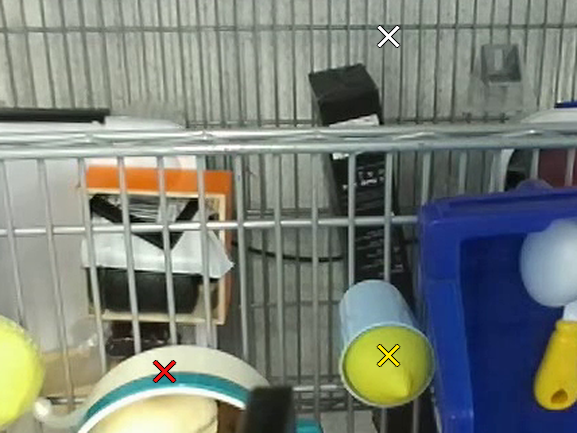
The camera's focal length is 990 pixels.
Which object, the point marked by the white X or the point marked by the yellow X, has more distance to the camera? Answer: the point marked by the white X
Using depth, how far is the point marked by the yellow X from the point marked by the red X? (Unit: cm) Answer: 12.3 cm
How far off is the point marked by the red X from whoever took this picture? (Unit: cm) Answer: 52.5 cm
